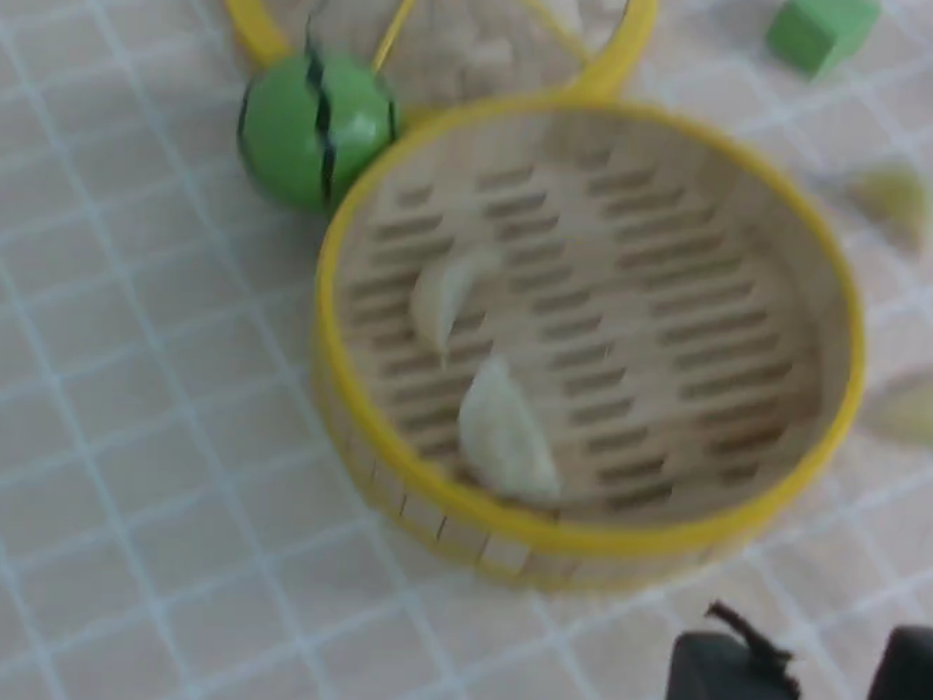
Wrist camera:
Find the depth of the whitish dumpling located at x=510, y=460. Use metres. 0.494m
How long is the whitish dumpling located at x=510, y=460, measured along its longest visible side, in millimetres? 55mm
